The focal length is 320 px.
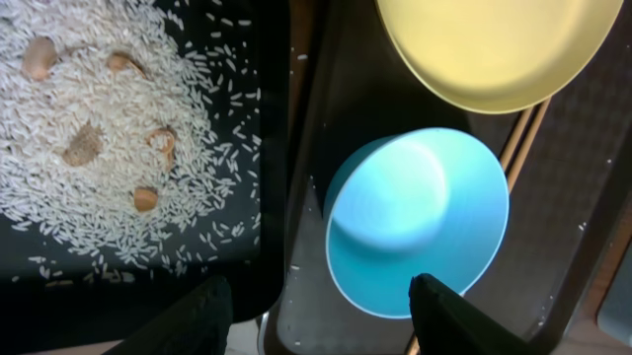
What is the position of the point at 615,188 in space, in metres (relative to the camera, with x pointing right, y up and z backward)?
(0.269, -0.009, -0.287)

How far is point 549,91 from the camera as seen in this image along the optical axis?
216mm

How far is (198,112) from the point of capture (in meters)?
0.18

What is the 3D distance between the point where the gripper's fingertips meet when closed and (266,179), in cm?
11.2

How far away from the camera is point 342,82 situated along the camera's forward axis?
0.20m

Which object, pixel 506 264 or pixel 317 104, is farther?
pixel 506 264

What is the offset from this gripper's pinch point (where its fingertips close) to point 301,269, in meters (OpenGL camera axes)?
(-0.011, -0.031, -0.132)

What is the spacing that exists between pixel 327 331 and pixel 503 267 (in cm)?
16.4

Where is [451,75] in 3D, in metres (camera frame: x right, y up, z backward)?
(0.090, 0.069, -0.215)

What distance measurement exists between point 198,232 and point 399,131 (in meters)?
0.15

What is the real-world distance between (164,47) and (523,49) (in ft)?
0.77

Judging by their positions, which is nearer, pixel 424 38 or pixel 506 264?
pixel 424 38

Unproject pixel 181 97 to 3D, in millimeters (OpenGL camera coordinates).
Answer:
(-75, 45, -175)

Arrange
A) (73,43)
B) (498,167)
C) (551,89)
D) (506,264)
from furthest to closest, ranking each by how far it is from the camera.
(506,264), (551,89), (498,167), (73,43)

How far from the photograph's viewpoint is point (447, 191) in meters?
0.23

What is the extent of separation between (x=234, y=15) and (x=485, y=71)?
0.17m

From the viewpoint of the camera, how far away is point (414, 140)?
213mm

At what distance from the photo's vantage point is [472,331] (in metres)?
0.06

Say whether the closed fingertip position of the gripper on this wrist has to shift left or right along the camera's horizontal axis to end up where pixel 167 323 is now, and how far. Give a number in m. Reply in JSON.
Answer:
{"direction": "left", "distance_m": 0.029}

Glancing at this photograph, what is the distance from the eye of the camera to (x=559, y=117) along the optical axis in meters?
0.25

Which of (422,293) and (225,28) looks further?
(225,28)

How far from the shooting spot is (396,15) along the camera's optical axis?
0.636ft

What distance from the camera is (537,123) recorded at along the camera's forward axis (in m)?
0.25

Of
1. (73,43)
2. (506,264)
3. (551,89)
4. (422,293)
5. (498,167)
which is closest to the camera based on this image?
(422,293)

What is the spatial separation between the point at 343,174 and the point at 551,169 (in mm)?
193

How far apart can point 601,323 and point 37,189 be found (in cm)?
50.5

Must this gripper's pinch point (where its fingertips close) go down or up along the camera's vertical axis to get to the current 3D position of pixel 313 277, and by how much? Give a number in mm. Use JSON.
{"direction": "down", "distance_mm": 38}
